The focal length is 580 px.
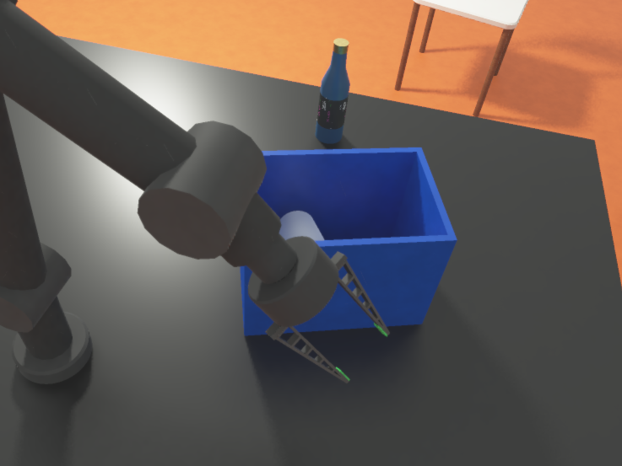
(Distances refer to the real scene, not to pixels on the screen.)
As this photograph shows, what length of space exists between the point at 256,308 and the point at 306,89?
27.46 inches

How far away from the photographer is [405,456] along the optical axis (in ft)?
2.762

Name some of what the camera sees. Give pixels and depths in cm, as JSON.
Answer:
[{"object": "bottle", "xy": [333, 96], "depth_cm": 118.9}]

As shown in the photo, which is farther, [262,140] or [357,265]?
[262,140]

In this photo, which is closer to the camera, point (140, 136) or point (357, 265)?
point (140, 136)

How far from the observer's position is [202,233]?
486mm

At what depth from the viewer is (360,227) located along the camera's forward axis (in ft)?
3.524

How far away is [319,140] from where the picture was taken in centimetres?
128.7

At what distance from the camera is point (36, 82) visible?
44.9 centimetres

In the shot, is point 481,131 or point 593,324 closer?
point 593,324

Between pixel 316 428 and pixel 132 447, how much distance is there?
0.856 ft

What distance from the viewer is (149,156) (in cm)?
47.2

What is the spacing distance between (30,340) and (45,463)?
167mm

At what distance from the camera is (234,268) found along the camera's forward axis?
1.036 metres

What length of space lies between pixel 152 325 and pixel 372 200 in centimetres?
42.7

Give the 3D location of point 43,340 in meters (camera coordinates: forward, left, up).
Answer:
(0.816, 0.375, -0.150)

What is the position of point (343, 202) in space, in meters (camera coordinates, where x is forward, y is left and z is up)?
(1.018, -0.056, 0.053)

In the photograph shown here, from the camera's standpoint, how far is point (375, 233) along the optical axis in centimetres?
109.3
